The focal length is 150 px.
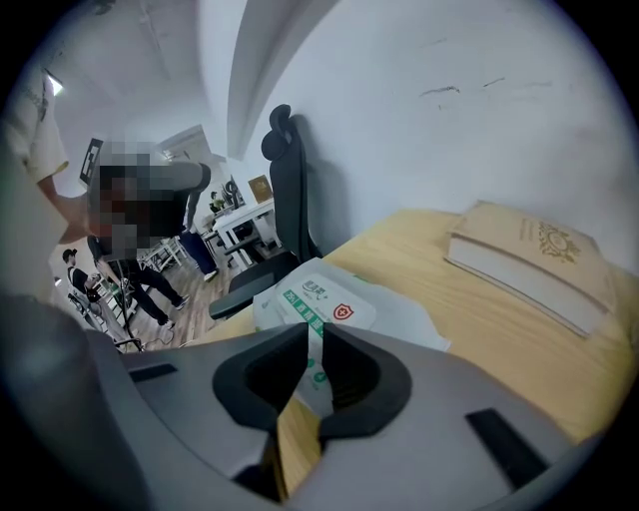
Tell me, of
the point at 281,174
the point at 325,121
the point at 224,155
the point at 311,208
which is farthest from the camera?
the point at 224,155

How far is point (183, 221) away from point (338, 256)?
250 mm

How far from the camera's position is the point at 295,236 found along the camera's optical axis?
1.936ft

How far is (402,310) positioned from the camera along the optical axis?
11.5 centimetres

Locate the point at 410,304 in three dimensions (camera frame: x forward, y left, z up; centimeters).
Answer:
(11.8, -8.1, -4.7)

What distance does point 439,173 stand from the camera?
0.25m

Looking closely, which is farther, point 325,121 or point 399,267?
point 325,121

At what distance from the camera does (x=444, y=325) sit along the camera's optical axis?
11.6cm

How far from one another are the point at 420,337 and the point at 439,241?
0.19 m

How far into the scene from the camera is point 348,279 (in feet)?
0.53

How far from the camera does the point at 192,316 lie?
144.0 cm

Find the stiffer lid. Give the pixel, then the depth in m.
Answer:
[322, 296], 0.144 m

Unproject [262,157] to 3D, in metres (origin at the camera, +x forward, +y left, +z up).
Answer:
(1.074, 0.469, 0.776)

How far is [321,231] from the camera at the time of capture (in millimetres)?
880

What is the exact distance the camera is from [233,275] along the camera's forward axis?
6.419 feet

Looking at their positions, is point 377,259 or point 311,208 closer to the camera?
point 377,259

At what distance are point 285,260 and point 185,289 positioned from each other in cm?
257.2

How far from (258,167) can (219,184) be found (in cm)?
485.3
